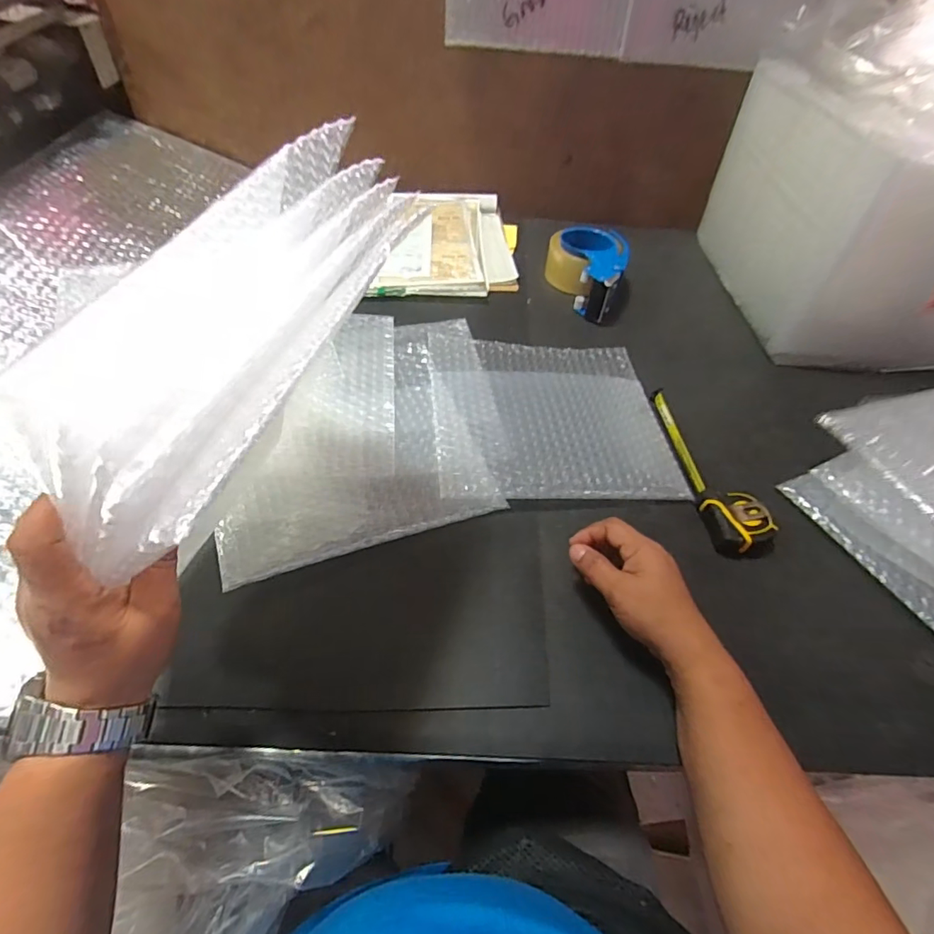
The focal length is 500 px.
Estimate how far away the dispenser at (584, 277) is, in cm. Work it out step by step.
Opposite edges: (590, 225), (590, 322)
Actual size ≈ 13.6 cm
Size in pixels = 322 − 225 = 97 px
Distance = focal length × actual size / size in pixels = 500 × 13.6 / 97 = 70.1 cm
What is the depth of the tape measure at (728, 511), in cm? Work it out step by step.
Opposite edges: (660, 390), (744, 557)
Actual size ≈ 19.0 cm
Size in pixels = √((744 − 660)² + (557 − 390)²) = 187 px
Distance = focal length × actual size / size in pixels = 500 × 19.0 / 187 = 50.8 cm
